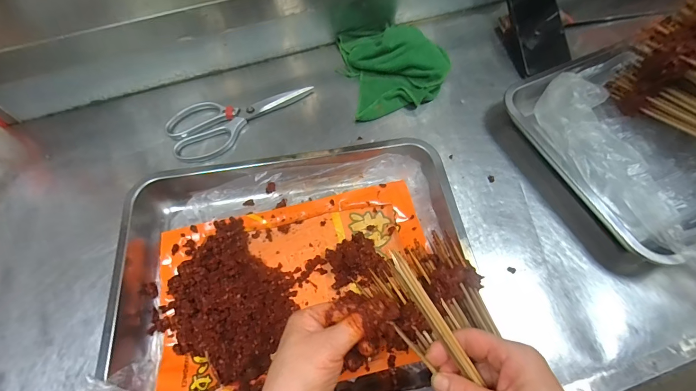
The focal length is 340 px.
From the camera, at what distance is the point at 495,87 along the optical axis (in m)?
0.532

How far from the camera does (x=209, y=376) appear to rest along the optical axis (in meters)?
0.352

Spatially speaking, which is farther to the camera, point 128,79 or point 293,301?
point 128,79

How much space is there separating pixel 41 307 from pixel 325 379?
14.84 inches

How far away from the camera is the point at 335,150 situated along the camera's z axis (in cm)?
44.9

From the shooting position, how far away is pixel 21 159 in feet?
1.796

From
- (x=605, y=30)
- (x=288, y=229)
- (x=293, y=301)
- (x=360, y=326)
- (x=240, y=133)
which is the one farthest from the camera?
(x=605, y=30)

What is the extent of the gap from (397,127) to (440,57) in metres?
0.147

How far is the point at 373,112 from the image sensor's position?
51.3 cm

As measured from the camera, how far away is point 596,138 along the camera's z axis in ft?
1.380

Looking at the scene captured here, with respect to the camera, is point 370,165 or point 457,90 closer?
point 370,165

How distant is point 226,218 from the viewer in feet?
1.382

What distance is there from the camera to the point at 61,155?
0.484 meters

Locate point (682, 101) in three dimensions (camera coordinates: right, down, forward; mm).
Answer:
(451, -127, 452)

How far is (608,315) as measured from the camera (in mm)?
377

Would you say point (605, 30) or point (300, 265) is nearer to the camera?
point (300, 265)

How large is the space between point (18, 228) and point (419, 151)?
1.751 ft

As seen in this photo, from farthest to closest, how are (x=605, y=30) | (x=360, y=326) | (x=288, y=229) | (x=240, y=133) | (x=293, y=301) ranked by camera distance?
(x=605, y=30)
(x=240, y=133)
(x=288, y=229)
(x=293, y=301)
(x=360, y=326)

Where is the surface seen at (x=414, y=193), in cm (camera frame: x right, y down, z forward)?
(8.6, -0.2, 43.8)

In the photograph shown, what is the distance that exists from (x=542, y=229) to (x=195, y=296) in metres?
0.430

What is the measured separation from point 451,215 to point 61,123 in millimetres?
596

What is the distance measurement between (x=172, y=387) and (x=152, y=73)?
45.5cm

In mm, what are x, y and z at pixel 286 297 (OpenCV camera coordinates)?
(-72, 120, 392)
